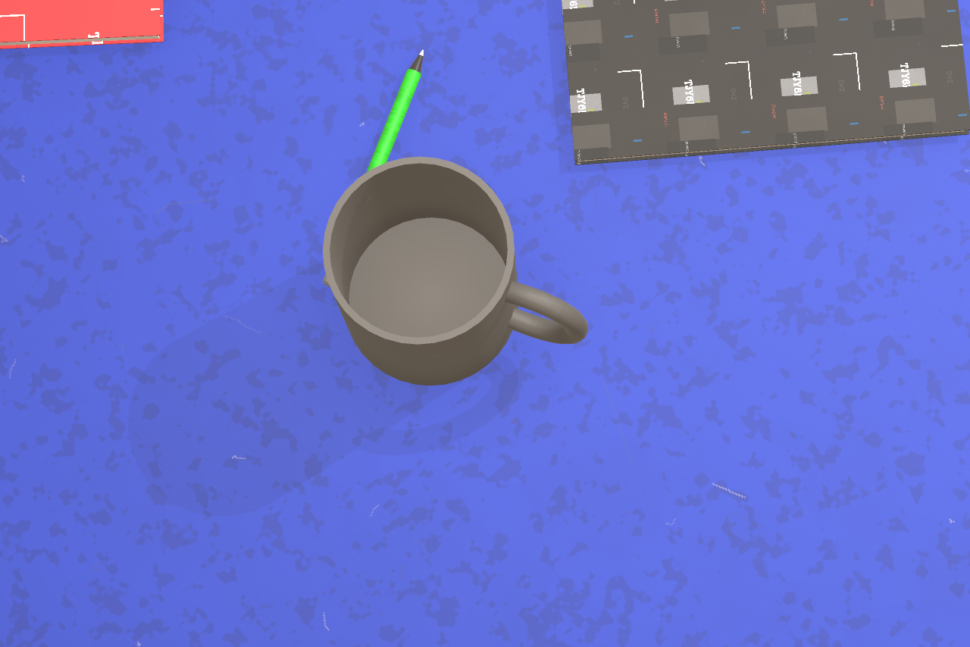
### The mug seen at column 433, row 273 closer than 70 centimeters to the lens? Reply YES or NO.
NO

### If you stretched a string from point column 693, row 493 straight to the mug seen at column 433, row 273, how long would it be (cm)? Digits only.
16

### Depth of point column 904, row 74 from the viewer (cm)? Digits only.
130

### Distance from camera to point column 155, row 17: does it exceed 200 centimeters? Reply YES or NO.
NO

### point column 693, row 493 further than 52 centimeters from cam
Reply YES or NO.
YES

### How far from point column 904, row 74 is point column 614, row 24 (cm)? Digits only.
14

